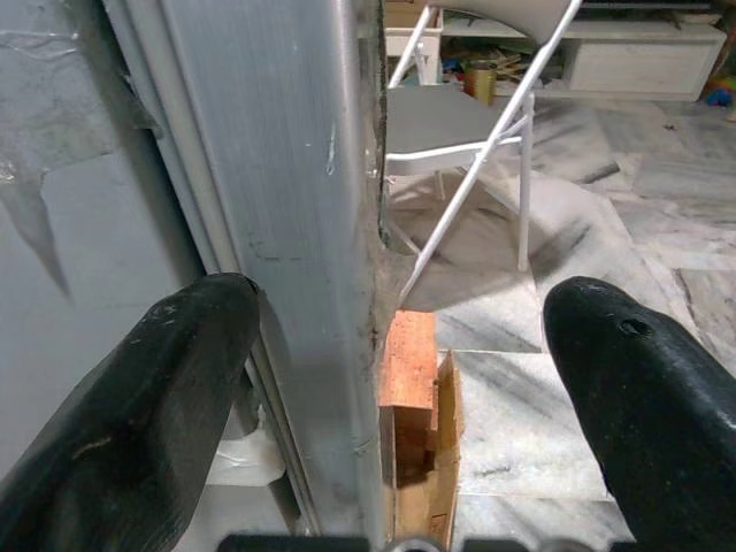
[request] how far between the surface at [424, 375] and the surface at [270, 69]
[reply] 740 millimetres
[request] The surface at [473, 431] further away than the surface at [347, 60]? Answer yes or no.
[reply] yes
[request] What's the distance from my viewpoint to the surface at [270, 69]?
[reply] 74 millimetres
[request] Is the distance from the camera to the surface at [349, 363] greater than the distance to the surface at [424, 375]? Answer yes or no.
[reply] no
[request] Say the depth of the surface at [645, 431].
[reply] 68 millimetres
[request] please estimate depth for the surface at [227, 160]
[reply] 84 millimetres
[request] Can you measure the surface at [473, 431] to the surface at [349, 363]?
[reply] 850 millimetres
